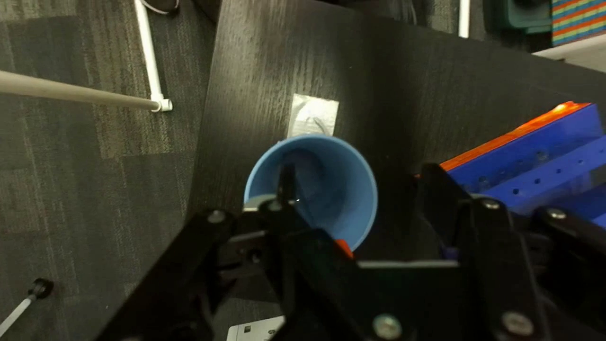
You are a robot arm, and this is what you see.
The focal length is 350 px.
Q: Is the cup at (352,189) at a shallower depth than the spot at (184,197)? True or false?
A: True.
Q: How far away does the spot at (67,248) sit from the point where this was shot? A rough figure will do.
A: 52in.
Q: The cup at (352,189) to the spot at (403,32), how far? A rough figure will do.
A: 8in.
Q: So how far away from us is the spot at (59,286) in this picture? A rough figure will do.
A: 53in.
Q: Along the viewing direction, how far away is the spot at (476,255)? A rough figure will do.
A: 4in.
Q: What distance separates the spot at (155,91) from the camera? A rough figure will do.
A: 48in.
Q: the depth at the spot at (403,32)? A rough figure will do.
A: 15in.
